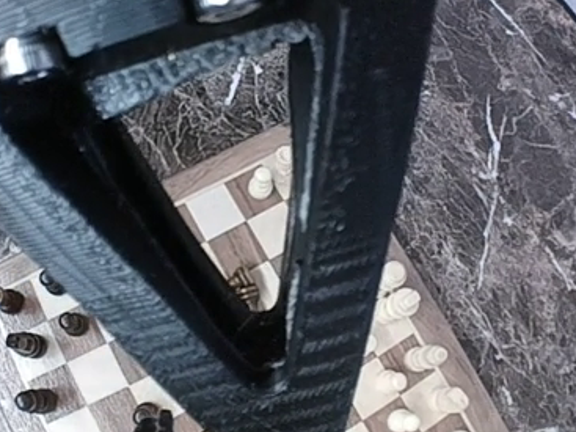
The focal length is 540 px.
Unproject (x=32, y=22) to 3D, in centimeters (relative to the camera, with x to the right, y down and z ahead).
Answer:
(-2.2, -1.6, 4.0)

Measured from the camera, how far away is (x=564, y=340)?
392 millimetres

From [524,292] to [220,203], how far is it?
247mm

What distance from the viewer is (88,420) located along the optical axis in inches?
12.07

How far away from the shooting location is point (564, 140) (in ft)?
1.47

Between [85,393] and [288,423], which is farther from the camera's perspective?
[85,393]

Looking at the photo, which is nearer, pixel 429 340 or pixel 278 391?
pixel 278 391

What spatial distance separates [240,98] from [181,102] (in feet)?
0.15

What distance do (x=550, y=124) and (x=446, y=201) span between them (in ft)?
0.46

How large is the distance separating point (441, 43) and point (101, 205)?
462mm

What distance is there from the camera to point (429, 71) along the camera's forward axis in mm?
449

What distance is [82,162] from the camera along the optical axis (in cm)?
5.7

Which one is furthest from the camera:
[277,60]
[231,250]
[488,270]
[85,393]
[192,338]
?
[277,60]

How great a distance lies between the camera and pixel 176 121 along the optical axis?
1.320ft

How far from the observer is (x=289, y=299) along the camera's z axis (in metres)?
0.07

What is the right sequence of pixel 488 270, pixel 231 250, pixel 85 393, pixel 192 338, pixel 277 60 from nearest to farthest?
pixel 192 338
pixel 85 393
pixel 231 250
pixel 488 270
pixel 277 60

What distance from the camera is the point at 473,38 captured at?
46.8 centimetres

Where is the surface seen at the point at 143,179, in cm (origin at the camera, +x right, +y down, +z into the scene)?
(-1.9, -0.5, 7.1)

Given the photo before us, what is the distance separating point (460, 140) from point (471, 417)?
21.9 cm

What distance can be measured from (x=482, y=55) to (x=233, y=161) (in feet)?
0.86

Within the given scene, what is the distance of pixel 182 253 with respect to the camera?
0.07m

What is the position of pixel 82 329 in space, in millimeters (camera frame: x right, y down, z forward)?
(-126, 73, 315)

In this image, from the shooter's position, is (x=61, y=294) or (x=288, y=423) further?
(x=61, y=294)
